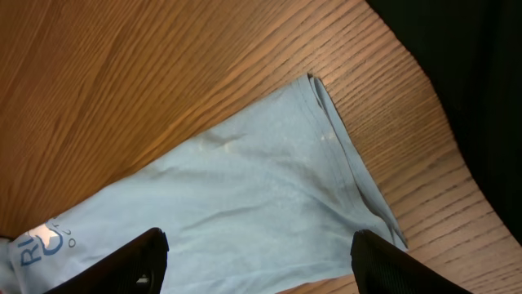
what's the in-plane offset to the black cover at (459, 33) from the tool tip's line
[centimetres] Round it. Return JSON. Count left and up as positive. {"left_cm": -14, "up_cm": 7}
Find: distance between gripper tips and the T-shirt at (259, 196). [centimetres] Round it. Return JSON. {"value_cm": 17}
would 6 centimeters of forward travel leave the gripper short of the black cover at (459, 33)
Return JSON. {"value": true}
